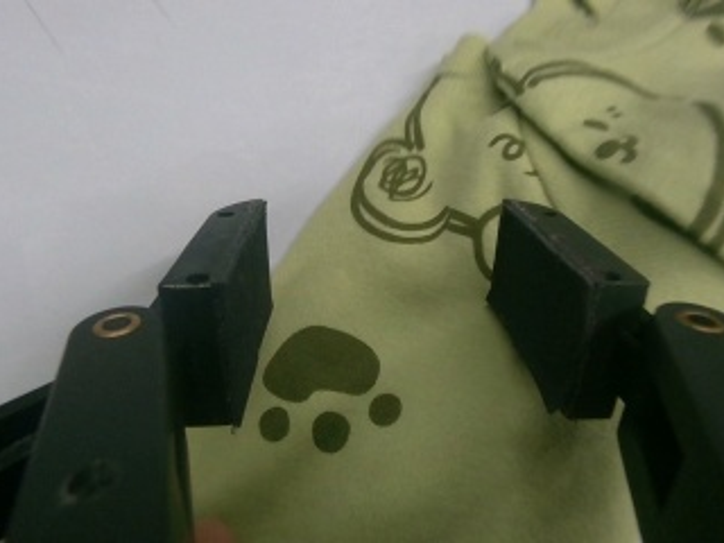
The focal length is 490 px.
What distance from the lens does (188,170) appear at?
12.5 cm

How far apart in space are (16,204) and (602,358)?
0.419ft

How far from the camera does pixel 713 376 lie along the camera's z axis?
63 mm

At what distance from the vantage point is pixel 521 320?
99mm

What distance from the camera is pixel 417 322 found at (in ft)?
0.351

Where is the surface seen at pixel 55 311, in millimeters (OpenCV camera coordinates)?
(-66, 9, 105)

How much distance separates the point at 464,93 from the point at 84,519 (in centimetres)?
13.7

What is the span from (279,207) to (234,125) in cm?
2.8

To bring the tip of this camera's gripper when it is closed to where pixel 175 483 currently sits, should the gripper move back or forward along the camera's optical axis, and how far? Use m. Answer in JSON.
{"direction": "back", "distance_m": 0.056}

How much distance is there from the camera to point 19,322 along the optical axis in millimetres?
102

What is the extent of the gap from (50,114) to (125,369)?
0.310ft

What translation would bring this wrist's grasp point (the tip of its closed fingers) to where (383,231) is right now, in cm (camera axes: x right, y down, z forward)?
(0.1, -0.5, 0.8)

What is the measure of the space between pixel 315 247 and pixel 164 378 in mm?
56

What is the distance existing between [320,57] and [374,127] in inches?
1.19

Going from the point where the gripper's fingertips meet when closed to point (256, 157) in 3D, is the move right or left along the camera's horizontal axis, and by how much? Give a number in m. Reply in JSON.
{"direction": "left", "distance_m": 0.032}

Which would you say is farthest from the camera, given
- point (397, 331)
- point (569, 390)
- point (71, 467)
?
point (397, 331)

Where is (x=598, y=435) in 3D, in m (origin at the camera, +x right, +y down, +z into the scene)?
(0.045, 0.031, 0.094)

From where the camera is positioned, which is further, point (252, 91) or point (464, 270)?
point (252, 91)

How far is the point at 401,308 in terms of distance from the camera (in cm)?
10.8

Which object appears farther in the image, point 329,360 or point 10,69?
point 10,69

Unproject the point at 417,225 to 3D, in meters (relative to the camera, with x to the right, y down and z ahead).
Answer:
(0.013, -0.011, 0.117)

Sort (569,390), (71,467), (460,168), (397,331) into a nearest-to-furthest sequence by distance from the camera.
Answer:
(71,467) < (569,390) < (397,331) < (460,168)

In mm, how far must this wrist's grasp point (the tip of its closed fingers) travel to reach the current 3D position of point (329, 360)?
26

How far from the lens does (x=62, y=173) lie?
0.119 meters

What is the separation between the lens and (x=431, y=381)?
10.2 cm

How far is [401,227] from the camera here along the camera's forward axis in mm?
117
